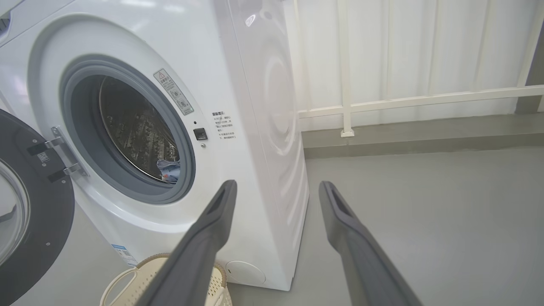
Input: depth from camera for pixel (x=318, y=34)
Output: 117.1 centimetres.
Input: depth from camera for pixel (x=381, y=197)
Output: 84.9 centimetres.
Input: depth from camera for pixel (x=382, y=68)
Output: 116.7 centimetres.
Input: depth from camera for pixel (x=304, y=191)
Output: 83.0 centimetres.
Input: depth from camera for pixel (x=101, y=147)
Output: 55.4 centimetres.
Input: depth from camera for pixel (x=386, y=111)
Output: 129.3 centimetres.
